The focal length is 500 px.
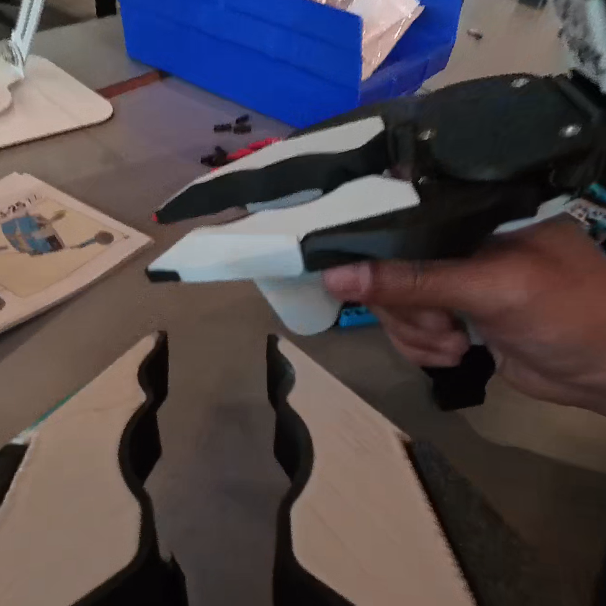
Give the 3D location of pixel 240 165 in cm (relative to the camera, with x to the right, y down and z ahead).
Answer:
(-2.9, -5.7, 22.6)

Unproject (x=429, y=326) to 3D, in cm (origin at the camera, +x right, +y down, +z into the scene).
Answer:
(5.2, 1.3, 22.7)

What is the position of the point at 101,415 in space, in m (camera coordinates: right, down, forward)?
(-0.040, 0.022, 0.092)

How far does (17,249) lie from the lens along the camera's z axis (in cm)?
30.5

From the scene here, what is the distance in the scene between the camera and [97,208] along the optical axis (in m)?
0.362

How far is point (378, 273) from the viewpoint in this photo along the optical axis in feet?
0.648

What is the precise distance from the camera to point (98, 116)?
458mm

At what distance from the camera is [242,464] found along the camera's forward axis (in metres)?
0.229

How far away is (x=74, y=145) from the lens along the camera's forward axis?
420 mm

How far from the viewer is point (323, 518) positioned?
0.075 meters

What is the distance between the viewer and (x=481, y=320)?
20.9 centimetres

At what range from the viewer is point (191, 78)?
54.5 cm
